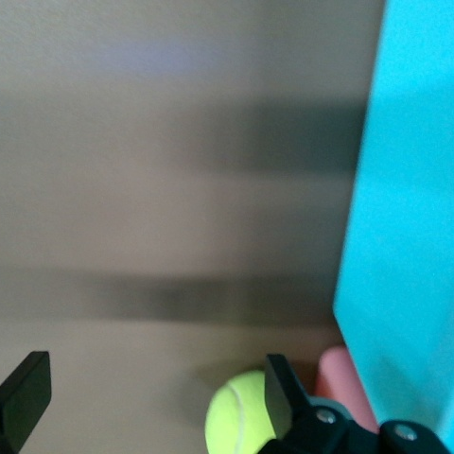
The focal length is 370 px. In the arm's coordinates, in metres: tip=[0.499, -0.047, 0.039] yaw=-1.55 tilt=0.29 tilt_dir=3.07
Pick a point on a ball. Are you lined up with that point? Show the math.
Ball: at (239, 420)
Where the gripper would land: (167, 300)
Gap right in the picture: about 0.039 m
Gap up in the picture: about -0.051 m
Picture right, in the arm's axes = (cos(yaw), sin(yaw)) = (cos(-1.55), sin(-1.55)) = (0.021, -1.000)
Picture up, in the arm's axes = (-sin(yaw), cos(yaw)) = (1.000, 0.021)
Move = gap right * picture right + gap up * picture up = 0.039 * (0.021, -1.000) + (-0.051) * (1.000, 0.021) = (-0.050, -0.040) m
New position = tip + move = (0.499, -0.047) + (-0.050, -0.040) = (0.449, -0.087) m
Length of the move = sqrt((-0.050)^2 + (-0.040)^2) = 0.064 m
Lined up (within 0.02 m)? 0.064 >= 0.02, so no
